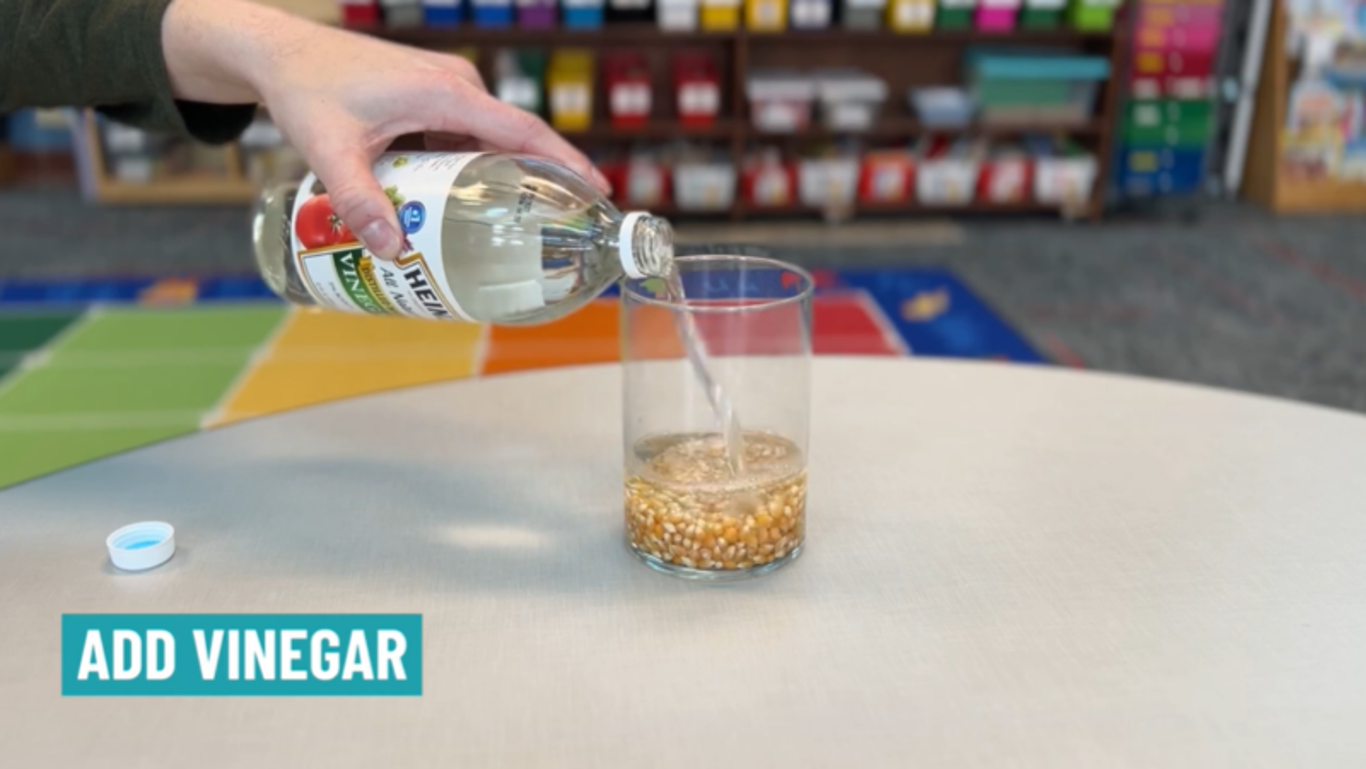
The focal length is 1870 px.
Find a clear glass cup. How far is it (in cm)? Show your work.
Position in the image: (690, 421)
Endpoints: (711, 578), (724, 257)
Apparent span = sqrt((724 - 711)^2 + (578 - 257)^2) = 321 px
Physical span ≈ 15.7 cm
Depth = focal length * physical span / apparent span = 1870 * 15.7 / 321 = 91.5 cm
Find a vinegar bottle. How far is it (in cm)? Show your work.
Position in the image: (461, 241)
Endpoints: (256, 245), (670, 238)
Apparent span = sqrt((670 - 256)^2 + (245 - 238)^2) = 414 px
Physical span ≈ 20.2 cm
Depth = focal length * physical span / apparent span = 1870 * 20.2 / 414 = 91.2 cm
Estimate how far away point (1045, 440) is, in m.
1.04
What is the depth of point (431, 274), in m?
0.87
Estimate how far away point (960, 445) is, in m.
1.04
